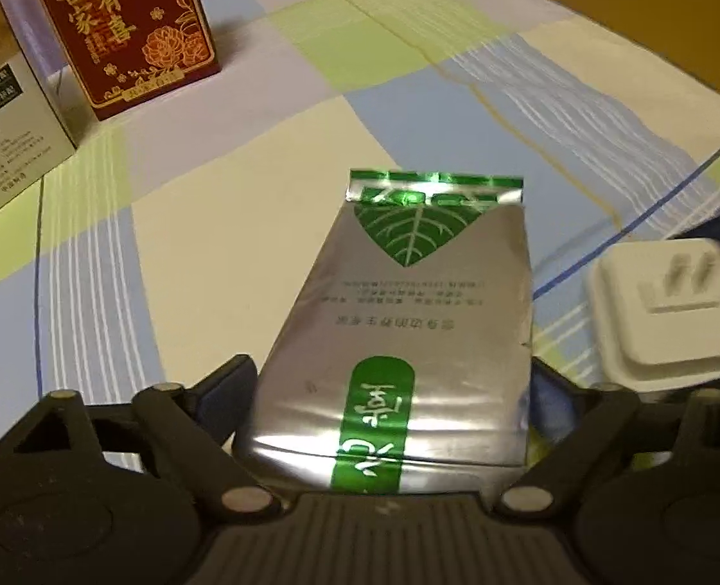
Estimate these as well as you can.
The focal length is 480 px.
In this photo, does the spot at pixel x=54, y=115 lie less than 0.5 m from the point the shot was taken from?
Yep.

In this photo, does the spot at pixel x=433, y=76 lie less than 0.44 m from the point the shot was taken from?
Yep.

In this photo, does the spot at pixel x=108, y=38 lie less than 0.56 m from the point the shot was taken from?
Yep.

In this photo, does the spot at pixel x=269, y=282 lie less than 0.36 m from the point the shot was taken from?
Yep.

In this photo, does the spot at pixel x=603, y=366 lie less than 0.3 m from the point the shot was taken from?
Yep.

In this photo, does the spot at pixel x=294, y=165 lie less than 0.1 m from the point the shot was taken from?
Nope.

